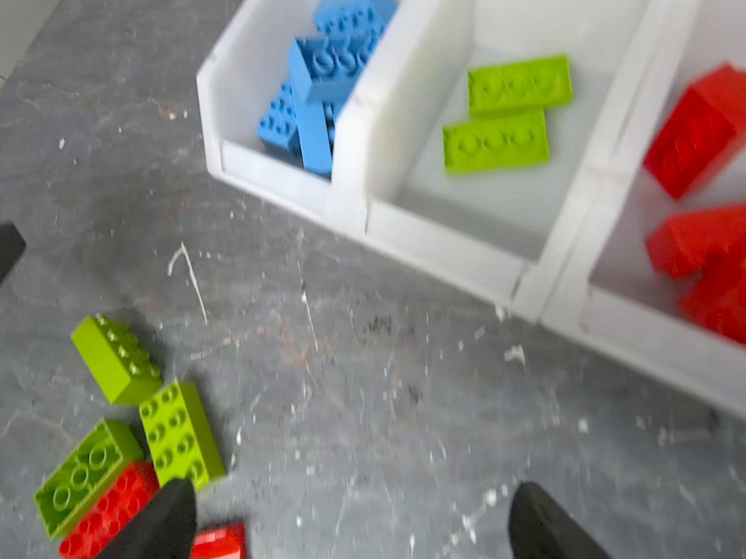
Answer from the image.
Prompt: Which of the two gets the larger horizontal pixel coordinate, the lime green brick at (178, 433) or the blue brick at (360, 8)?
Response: The blue brick

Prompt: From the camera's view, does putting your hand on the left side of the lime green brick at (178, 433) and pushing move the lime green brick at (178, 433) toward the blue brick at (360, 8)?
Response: Yes

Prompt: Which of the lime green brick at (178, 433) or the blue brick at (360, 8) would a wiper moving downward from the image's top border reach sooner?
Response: The blue brick

